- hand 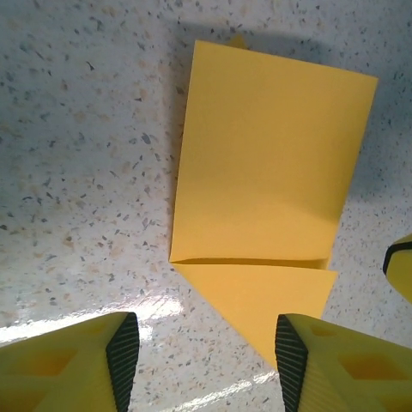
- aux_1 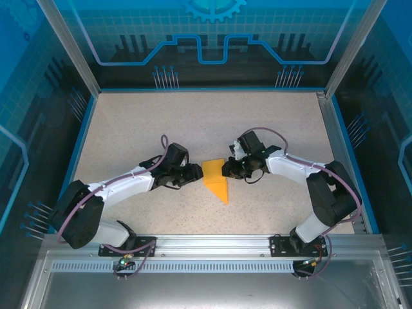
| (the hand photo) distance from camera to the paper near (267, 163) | 16 centimetres |
